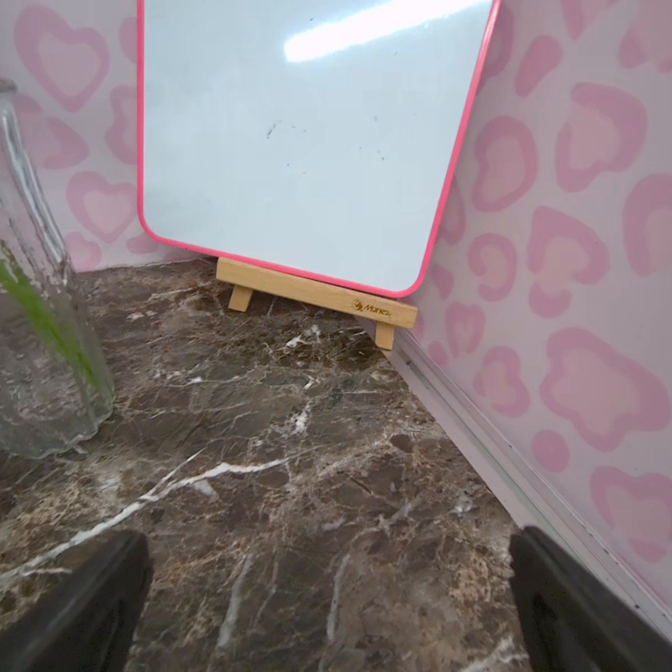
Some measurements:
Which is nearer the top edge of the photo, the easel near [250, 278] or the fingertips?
the easel near [250, 278]
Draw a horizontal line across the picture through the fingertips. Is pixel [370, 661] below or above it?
below
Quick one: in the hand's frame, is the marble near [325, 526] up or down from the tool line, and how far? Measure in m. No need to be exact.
down by 0.11 m
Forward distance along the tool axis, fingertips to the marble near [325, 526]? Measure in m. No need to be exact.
0.10 m
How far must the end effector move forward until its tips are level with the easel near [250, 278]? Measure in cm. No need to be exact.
28 cm
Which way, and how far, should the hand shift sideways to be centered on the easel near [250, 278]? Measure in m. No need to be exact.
left by 0.07 m
